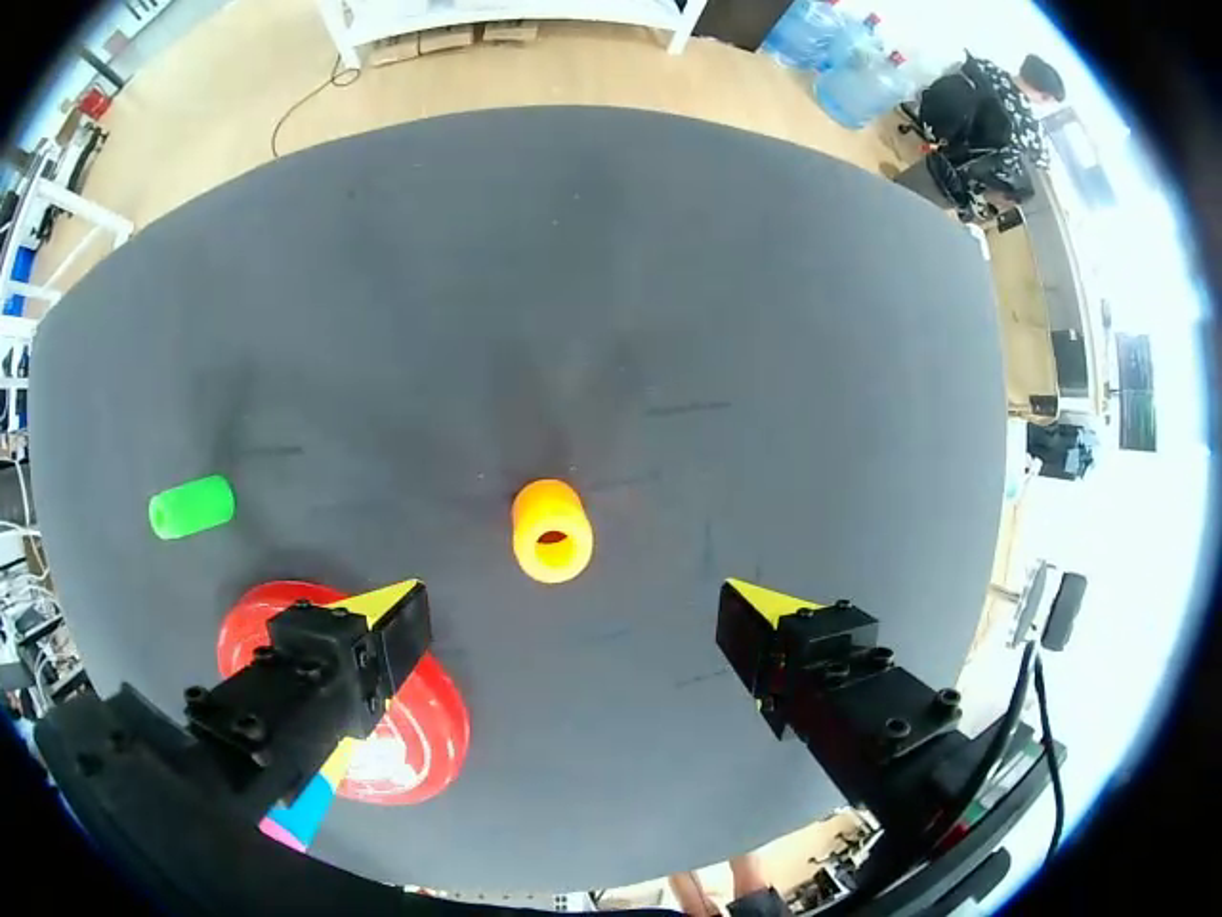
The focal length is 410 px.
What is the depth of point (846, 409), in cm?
21.5
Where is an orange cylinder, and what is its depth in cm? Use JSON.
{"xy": [558, 516], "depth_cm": 14.1}
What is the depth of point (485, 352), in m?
0.182
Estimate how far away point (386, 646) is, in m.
0.075
